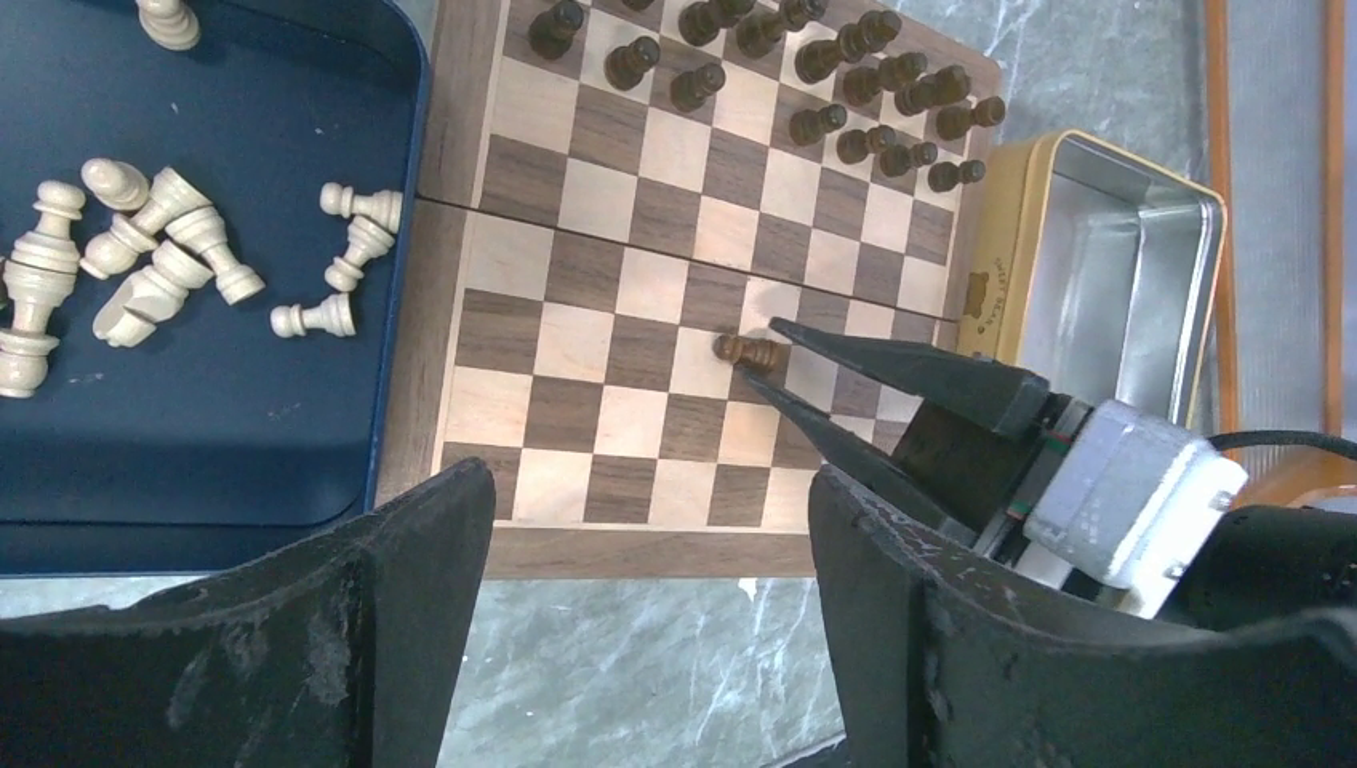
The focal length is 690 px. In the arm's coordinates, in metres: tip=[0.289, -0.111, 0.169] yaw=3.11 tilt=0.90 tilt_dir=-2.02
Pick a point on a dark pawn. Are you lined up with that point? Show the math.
Dark pawn: at (695, 84)
Going straight down, the gripper lands at: (500, 402)
Gap right in the picture ≈ 0.075 m
Gap up in the picture ≈ 0.129 m
Picture right, in the arm's axes = (cos(yaw), sin(yaw)) = (cos(3.11), sin(3.11)) = (-1.000, 0.032)
Picture up, in the arm's axes = (-sin(yaw), cos(yaw)) = (-0.032, -1.000)
Move = gap right × picture right + gap up × picture up = 0.075 × (-1.000, 0.032) + 0.129 × (-0.032, -1.000) = (-0.079, -0.127) m
Goal = tip + move = (0.289, -0.111) + (-0.079, -0.127) = (0.210, -0.238) m
Distance to move = √((-0.079)² + (-0.127)²) = 0.150 m
Lined up (within 0.02 m)? 0.150 ≥ 0.02, so no
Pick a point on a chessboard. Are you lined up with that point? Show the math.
Chessboard: at (656, 228)
Going straight down, the gripper lands at: (500, 402)
Gap right in the picture ≈ 0.066 m
Gap up in the picture ≈ 0.072 m
Picture right, in the arm's axes = (cos(yaw), sin(yaw)) = (cos(3.11), sin(3.11)) = (-1.000, 0.032)
Picture up, in the arm's axes = (-sin(yaw), cos(yaw)) = (-0.032, -1.000)
Move = gap right × picture right + gap up × picture up = 0.066 × (-1.000, 0.032) + 0.072 × (-0.032, -1.000) = (-0.068, -0.070) m
Goal = tip + move = (0.289, -0.111) + (-0.068, -0.070) = (0.221, -0.181) m
Distance to move = √((-0.068)² + (-0.070)²) = 0.098 m
Lined up (within 0.02 m)? 0.098 ≥ 0.02, so no
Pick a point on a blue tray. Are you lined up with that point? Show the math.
Blue tray: at (191, 447)
Going straight down, the gripper lands at: (500, 402)
Gap right in the picture ≈ -0.107 m
Gap up in the picture ≈ -0.014 m
Picture right, in the arm's axes = (cos(yaw), sin(yaw)) = (cos(3.11), sin(3.11)) = (-1.000, 0.032)
Picture up, in the arm's axes = (-sin(yaw), cos(yaw)) = (-0.032, -1.000)
Move = gap right × picture right + gap up × picture up = -0.107 × (-1.000, 0.032) + (-0.014) × (-0.032, -1.000) = (0.107, 0.011) m
Goal = tip + move = (0.289, -0.111) + (0.107, 0.011) = (0.396, -0.100) m
Distance to move = √(0.107² + 0.011²) = 0.108 m
Lined up (within 0.02 m)? 0.108 ≥ 0.02, so no
